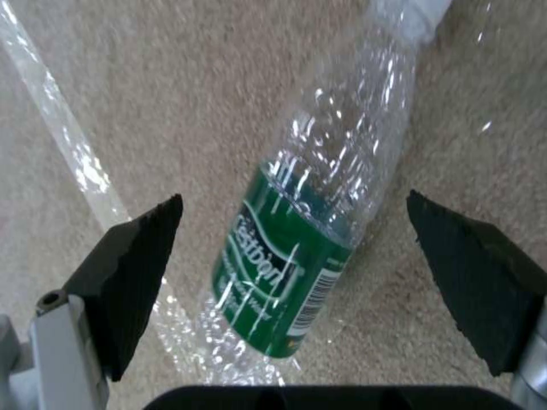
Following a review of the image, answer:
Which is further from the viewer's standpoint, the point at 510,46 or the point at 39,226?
the point at 39,226

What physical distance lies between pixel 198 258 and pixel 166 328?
0.068 metres

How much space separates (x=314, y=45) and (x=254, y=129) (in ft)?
0.184

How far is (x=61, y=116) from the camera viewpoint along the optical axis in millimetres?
297

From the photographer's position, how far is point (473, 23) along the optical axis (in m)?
0.131

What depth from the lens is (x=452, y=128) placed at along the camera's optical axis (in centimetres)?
13.9

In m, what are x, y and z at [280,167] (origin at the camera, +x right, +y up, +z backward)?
(0.003, 0.014, -0.135)

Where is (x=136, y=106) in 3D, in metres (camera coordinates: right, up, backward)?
(-0.122, 0.065, -0.242)

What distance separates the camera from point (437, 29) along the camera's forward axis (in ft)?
0.451

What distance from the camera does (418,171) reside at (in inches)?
5.81

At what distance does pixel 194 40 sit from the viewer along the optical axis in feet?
0.679

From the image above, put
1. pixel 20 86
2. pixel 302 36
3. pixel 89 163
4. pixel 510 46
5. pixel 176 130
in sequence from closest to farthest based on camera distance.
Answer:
pixel 510 46 → pixel 302 36 → pixel 176 130 → pixel 89 163 → pixel 20 86

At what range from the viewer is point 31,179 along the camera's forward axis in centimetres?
34.2

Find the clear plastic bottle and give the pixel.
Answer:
(318, 228)

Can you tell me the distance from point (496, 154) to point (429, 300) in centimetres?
6.4

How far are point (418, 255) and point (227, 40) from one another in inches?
6.33

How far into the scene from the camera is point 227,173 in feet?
0.672

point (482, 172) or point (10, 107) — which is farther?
point (10, 107)
